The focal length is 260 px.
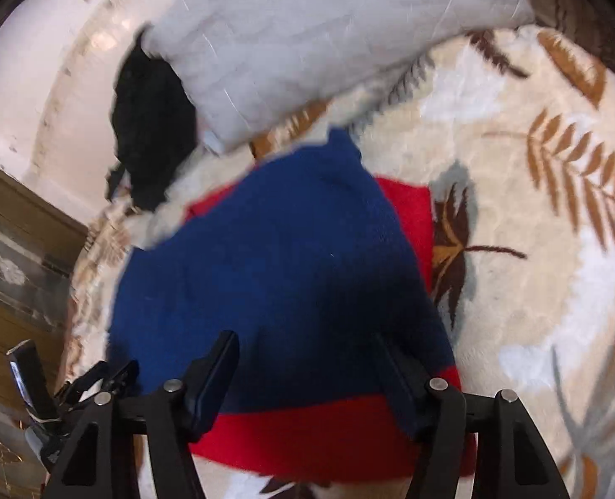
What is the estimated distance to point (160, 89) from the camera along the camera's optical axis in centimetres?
37.1

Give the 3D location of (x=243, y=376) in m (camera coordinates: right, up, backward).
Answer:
(-0.038, -0.076, -0.139)

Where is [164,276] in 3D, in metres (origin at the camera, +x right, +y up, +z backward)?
(-0.160, -0.028, -0.256)

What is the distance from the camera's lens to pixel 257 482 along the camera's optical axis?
0.403 ft

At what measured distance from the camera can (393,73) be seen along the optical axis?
0.773 feet

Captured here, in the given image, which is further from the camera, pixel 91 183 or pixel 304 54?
pixel 91 183

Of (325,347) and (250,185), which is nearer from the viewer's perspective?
(325,347)

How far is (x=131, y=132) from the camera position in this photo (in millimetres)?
412

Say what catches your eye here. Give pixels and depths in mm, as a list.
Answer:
- blue garment (278, 255): 178 mm
- red cloth (307, 435): 100 mm

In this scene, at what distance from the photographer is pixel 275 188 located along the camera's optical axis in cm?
22.2

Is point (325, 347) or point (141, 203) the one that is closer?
point (325, 347)

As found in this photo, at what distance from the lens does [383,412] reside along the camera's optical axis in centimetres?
9.4

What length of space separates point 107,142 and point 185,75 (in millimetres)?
771

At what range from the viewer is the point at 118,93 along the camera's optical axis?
477 millimetres

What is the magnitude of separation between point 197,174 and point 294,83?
22.4 cm

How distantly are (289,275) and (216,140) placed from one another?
0.288 metres

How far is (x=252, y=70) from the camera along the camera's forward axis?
0.247 meters

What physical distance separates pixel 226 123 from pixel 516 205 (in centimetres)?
31.5
